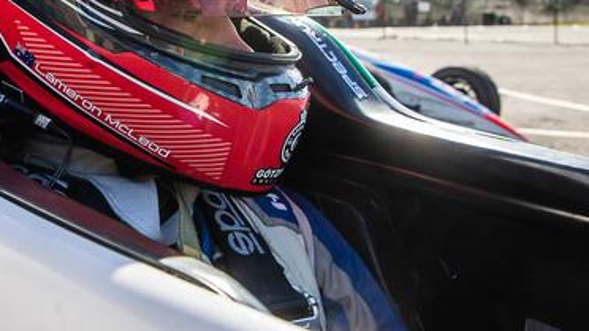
[INFO] the harness strap located at (254, 262) depth: 36.2 in
